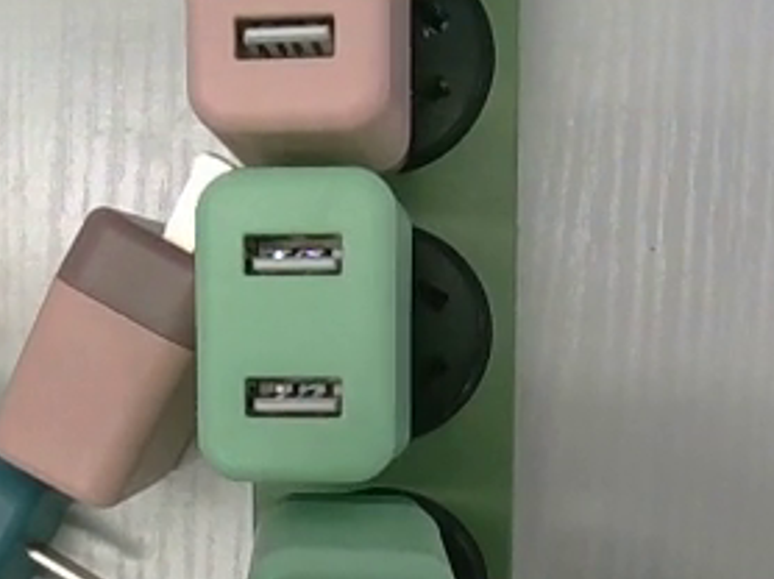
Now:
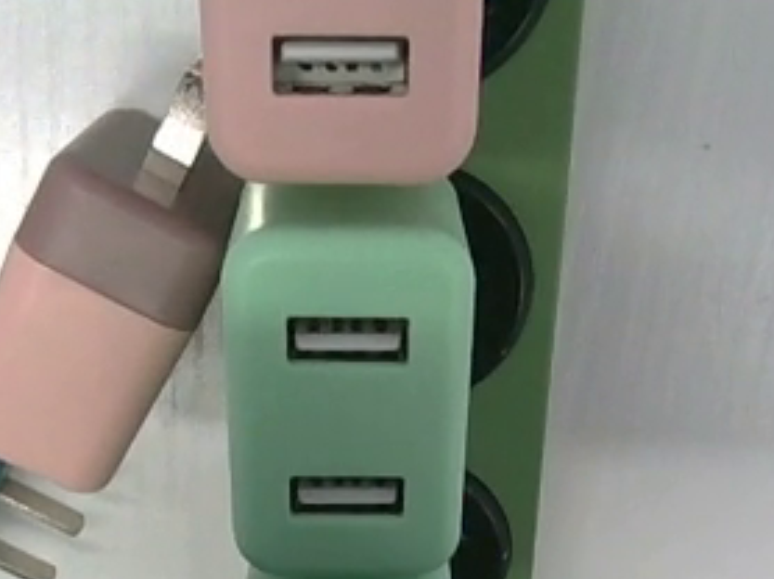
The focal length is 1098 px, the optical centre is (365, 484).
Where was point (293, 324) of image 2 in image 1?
[250, 240]
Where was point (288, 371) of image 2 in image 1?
[247, 281]
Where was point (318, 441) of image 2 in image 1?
[267, 340]
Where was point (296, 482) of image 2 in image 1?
[250, 383]
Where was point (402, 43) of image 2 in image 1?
[331, 21]
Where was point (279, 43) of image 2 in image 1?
[241, 25]
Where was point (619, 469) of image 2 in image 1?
[606, 551]
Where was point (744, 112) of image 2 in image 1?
[680, 219]
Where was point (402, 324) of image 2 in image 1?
[335, 241]
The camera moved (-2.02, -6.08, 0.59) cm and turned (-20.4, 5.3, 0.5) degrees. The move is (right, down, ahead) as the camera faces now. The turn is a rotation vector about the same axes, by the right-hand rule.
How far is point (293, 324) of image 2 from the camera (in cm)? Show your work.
In image 1: (250, 240)
Lens distortion: small
With the camera's turn undone = (250, 240) rotated by (20.4, -5.3, -0.5) degrees = (113, -234)
Parallax in y = -234 - 324 = -558 px
Pixels from centre = -234 - 484 = -718 px
Depth = (focal length * move down - pixels from centre * move ahead) / parallax = (1098 * (-6.08) - (-718) * 0.59) / (-558) = (-6675.84 - (-423.62)) / (-558) = -6252.22 / (-558) = 11.2 cm
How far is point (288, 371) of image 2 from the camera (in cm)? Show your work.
In image 1: (247, 281)
Lens distortion: small
With the camera's turn undone = (247, 281) rotated by (20.4, -5.3, -0.5) degrees = (113, -178)
Parallax in y = -178 - 371 = -549 px
Pixels from centre = -178 - 484 = -662 px
Depth = (focal length * move down - pixels from centre * move ahead) / parallax = (1098 * (-6.08) - (-662) * 0.59) / (-549) = (-6675.84 - (-390.58)) / (-549) = -6285.26 / (-549) = 11.4 cm
